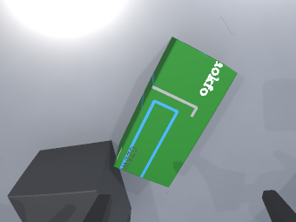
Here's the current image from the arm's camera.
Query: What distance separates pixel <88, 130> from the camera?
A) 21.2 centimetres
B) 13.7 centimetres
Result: A
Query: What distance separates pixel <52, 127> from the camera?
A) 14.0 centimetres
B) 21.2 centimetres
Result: B
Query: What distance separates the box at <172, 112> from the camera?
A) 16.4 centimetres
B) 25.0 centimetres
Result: A
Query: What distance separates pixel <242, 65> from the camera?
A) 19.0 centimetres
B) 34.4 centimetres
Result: A
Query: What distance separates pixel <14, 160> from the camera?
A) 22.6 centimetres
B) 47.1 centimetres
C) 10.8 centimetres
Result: A
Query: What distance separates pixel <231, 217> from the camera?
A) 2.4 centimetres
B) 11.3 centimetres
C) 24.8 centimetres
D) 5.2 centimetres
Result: C
